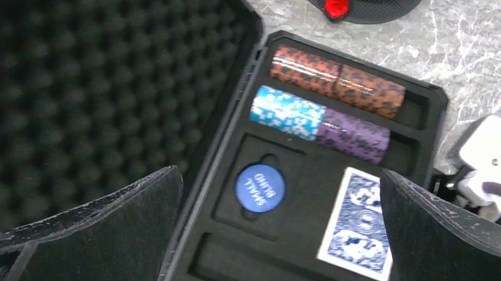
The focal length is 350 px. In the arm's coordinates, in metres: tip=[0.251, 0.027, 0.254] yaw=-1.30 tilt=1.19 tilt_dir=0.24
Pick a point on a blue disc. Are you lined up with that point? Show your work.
Blue disc: at (259, 186)
Where the gripper would land if lowered straight down: (268, 214)
Gap right in the image ≈ -0.009 m
Gap up in the image ≈ 0.026 m
Image right, in the arm's axes = (cos(yaw), sin(yaw)) = (cos(-1.30), sin(-1.30)) = (0.267, -0.964)
Image up, in the arm's axes = (-sin(yaw), cos(yaw)) = (0.964, 0.267)
Move = gap right * image right + gap up * image up = -0.009 * (0.267, -0.964) + 0.026 * (0.964, 0.267) = (0.023, 0.016) m
New position = tip + move = (0.251, 0.027) + (0.023, 0.016) = (0.274, 0.043) m
Length of the move = sqrt(0.023^2 + 0.016^2) = 0.028 m
Lined up (within 0.02 m)? 0.028 >= 0.02, so no
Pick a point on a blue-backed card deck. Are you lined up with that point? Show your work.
Blue-backed card deck: at (355, 247)
Where the gripper would land if lowered straight down: (268, 214)
Gap right in the image ≈ 0.082 m
Gap up in the image ≈ -0.028 m
Image right, in the arm's axes = (cos(yaw), sin(yaw)) = (cos(-1.30), sin(-1.30)) = (0.267, -0.964)
Image up, in the arm's axes = (-sin(yaw), cos(yaw)) = (0.964, 0.267)
Move = gap right * image right + gap up * image up = 0.082 * (0.267, -0.964) + (-0.028) * (0.964, 0.267) = (-0.005, -0.087) m
New position = tip + move = (0.251, 0.027) + (-0.005, -0.087) = (0.246, -0.060) m
Length of the move = sqrt((-0.005)^2 + (-0.087)^2) = 0.087 m
Lined up (within 0.02 m)? 0.087 >= 0.02, so no
